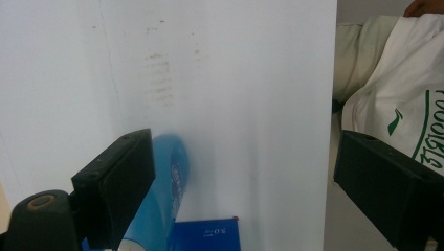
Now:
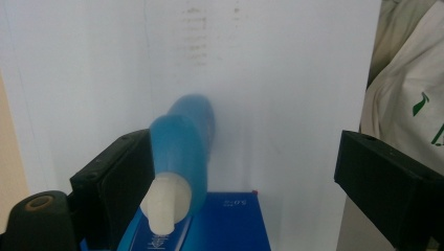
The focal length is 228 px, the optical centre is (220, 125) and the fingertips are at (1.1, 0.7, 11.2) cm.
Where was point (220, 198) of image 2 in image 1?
[199, 228]
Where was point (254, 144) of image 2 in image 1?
[229, 175]
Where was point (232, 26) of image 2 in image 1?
[195, 66]
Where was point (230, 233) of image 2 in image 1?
out of view
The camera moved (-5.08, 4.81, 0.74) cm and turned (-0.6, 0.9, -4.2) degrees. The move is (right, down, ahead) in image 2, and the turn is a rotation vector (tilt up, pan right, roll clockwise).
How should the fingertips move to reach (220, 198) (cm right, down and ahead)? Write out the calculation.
Same point in image 1: (199, 228)
Lens distortion: small
Corrected for the turn = (199, 228) rotated by (0.6, -0.9, 4.2) degrees = (188, 223)
Disparity in x = 188 - 220 = -32 px
Pixels from centre = 188 - 220 = -32 px
Depth = (focal length * move right - pixels from centre * move ahead) / disparity = (228 * (-5.08) - (-32) * 0.74) / (-32) = (-1158.24 - (-23.68)) / (-32) = -1134.56 / (-32) = 35.5 cm
Right of the camera = (x - centre x) * depth / focal length = (220 - 220) * 35.5 / 228 = 0.0 cm
Down from the camera = (y - centre y) * depth / focal length = (198 - 125) * 35.5 / 228 = 11.4 cm
Offset = (right, down, depth) - fingertips = (0.0, 11.4, 35.5) - (1.1, 0.7, 11.2) = (-1.1, 10.7, 24.3) cm
Between the fingers? no
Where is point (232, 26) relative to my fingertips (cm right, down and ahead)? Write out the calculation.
Same point in image 1: (195, 66)
Lens distortion: small
Corrected for the turn = (195, 66) rotated by (0.6, -0.9, 4.2) degrees = (196, 62)
Disparity in x = 196 - 232 = -36 px
Pixels from centre = 196 - 220 = -24 px
Depth = (focal length * move right - pixels from centre * move ahead) / disparity = (228 * (-5.08) - (-24) * 0.74) / (-36) = (-1158.24 - (-17.76)) / (-36) = -1140.48 / (-36) = 31.7 cm
Right of the camera = (x - centre x) * depth / focal length = (232 - 220) * 31.7 / 228 = 1.7 cm
Down from the camera = (y - centre y) * depth / focal length = (26 - 125) * 31.7 / 228 = -13.8 cm
Offset = (right, down, depth) - fingertips = (1.7, -13.8, 31.7) - (1.1, 0.7, 11.2) = (0.6, -14.5, 20.5) cm
Between the fingers? no
